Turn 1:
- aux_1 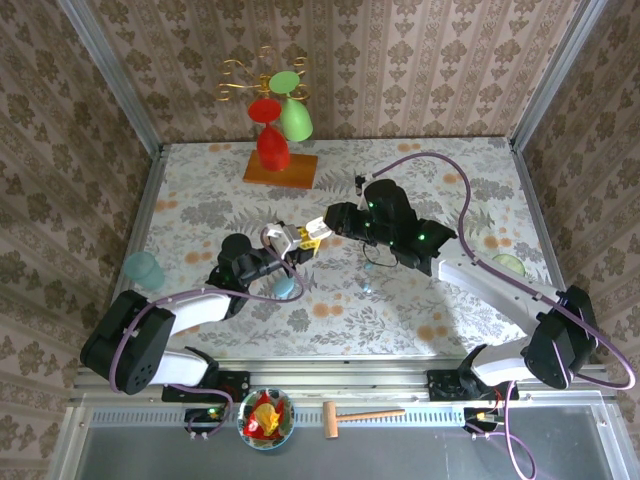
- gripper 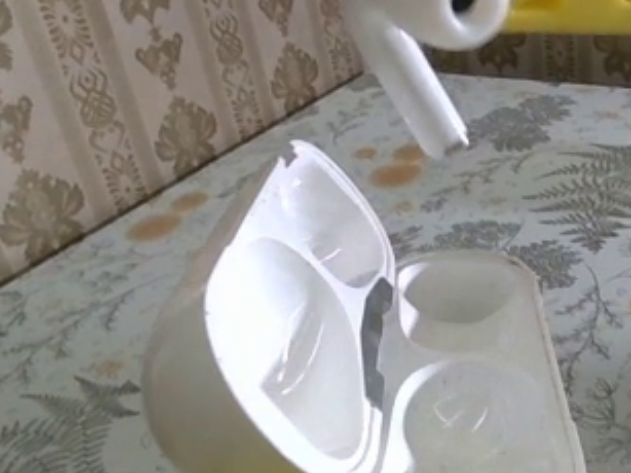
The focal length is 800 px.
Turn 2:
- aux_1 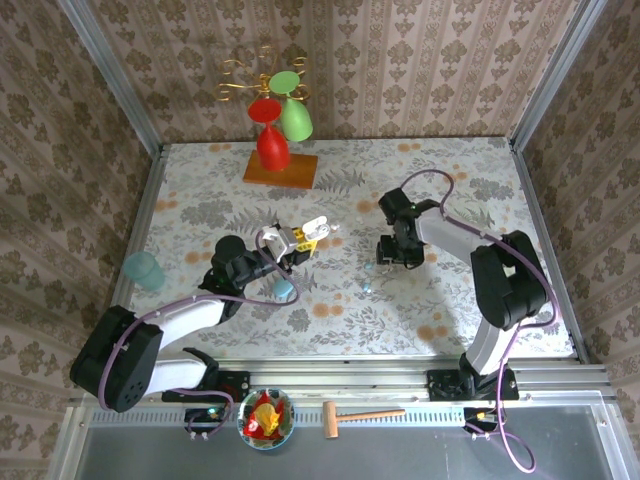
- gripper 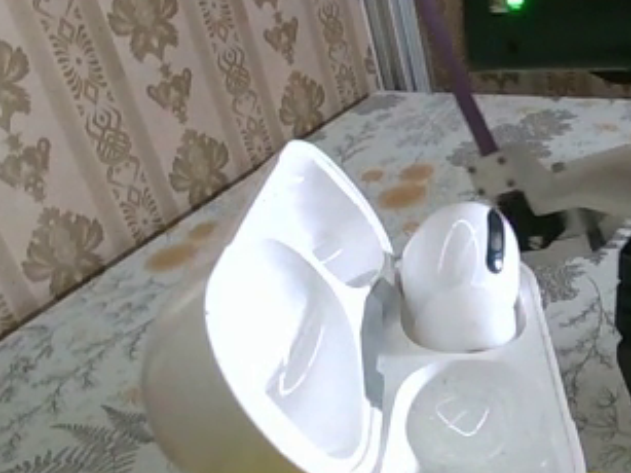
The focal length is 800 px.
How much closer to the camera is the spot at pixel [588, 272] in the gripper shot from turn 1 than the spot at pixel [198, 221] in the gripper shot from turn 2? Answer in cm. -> 23.9 centimeters
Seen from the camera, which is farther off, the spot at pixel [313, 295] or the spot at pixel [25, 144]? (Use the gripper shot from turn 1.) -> the spot at pixel [25, 144]
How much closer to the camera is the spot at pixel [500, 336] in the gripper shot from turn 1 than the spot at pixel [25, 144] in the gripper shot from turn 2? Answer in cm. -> 51.8 centimeters
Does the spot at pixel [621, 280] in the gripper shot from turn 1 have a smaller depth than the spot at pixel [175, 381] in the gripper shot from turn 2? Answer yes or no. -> no
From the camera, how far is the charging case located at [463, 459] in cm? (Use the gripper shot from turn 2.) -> 7.5 centimeters
